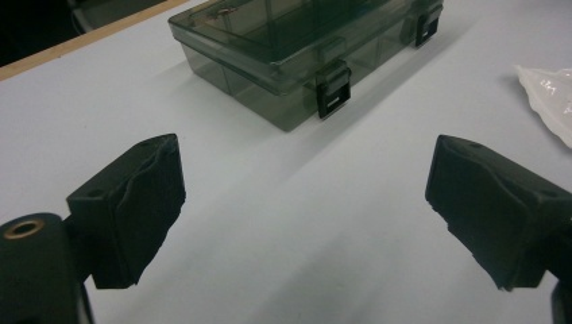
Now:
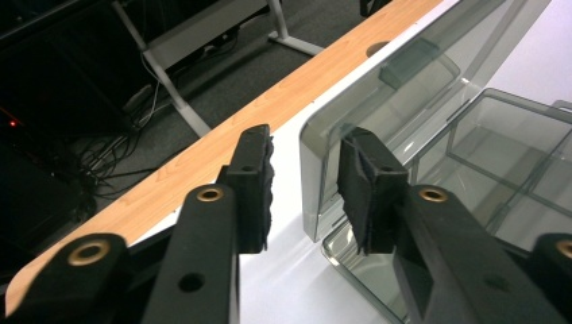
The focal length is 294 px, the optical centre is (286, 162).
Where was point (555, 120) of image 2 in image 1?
out of view
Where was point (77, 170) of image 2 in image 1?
out of view
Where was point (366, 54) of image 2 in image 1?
out of view
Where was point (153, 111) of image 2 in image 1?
hidden
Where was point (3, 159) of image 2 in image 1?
out of view
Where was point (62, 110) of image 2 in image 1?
out of view
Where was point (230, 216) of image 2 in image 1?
on the gripper
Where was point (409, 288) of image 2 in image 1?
on the gripper
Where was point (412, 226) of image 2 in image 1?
on the gripper
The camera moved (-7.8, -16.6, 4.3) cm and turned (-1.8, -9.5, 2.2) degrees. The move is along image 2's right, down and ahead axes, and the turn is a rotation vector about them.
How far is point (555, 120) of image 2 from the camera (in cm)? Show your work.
Same point in image 1: out of view, so can't triangulate
Depth by eye ≈ 21.9 cm
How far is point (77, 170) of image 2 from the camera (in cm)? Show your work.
Same point in image 1: out of view, so can't triangulate
Depth by eye ≈ 144.0 cm
